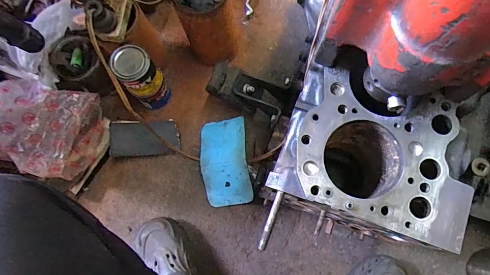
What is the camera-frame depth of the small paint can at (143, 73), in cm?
64.0
